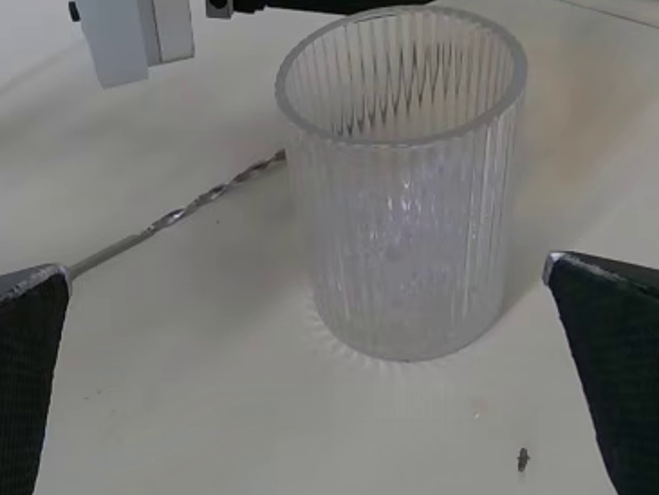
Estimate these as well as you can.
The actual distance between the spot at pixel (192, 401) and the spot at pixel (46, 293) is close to 15.6 centimetres.
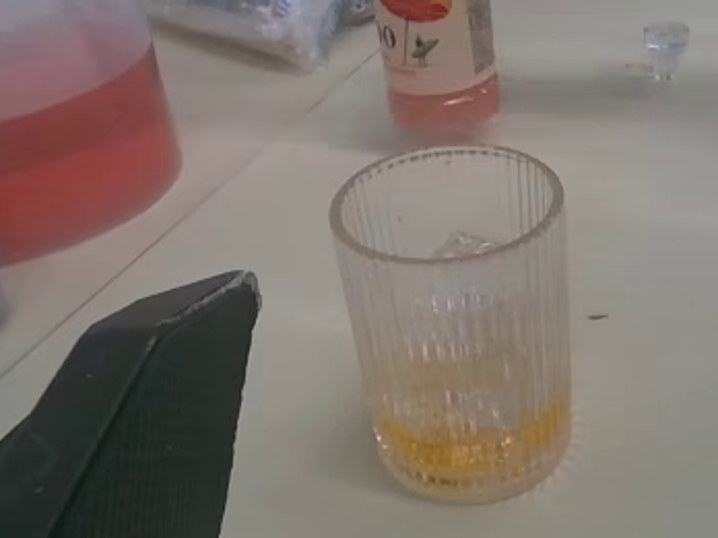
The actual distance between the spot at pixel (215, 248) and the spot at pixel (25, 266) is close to 9.4 centimetres.
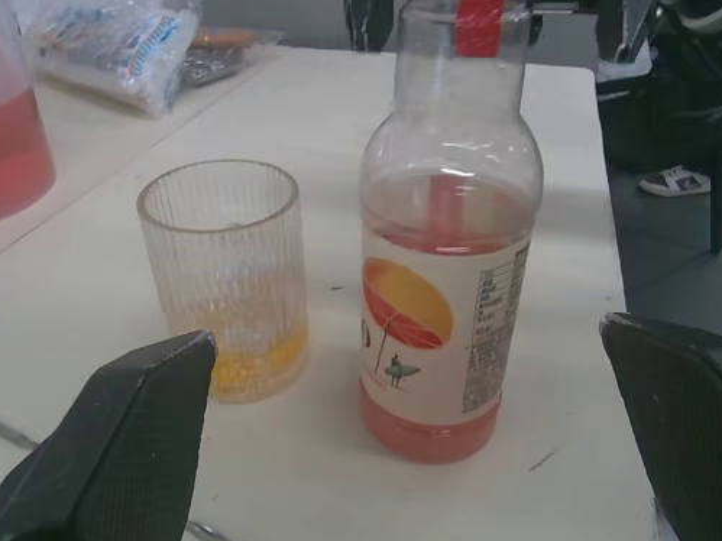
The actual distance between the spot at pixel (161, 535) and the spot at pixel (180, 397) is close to 1.9 centimetres.
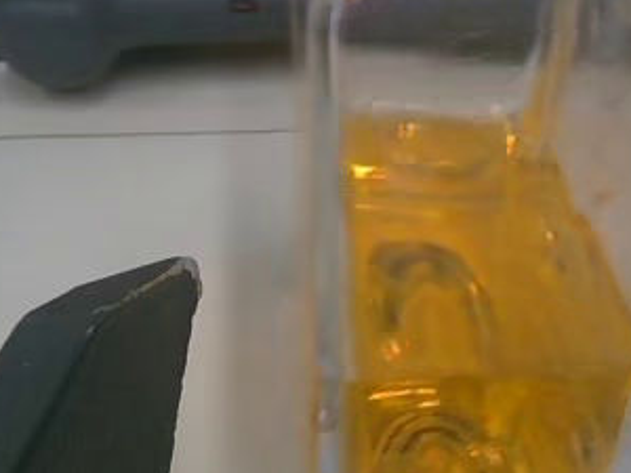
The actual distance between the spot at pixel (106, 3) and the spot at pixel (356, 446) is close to 19.6 centimetres.
